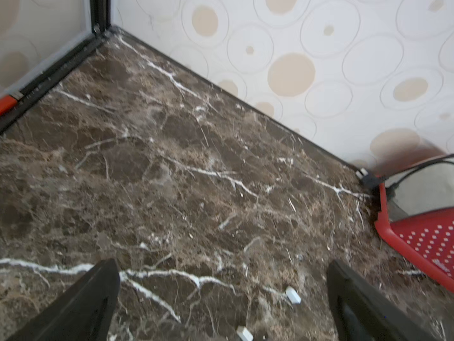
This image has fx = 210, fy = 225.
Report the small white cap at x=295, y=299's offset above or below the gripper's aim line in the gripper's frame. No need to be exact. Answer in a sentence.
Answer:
In the end effector's frame, the vertical correction needed to align with the small white cap at x=295, y=299 is 257 millimetres down.
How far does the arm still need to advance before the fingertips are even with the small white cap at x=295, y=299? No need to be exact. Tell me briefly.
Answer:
About 137 millimetres, forward only.
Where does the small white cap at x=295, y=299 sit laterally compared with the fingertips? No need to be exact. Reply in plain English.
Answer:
119 millimetres right to line up with the small white cap at x=295, y=299.
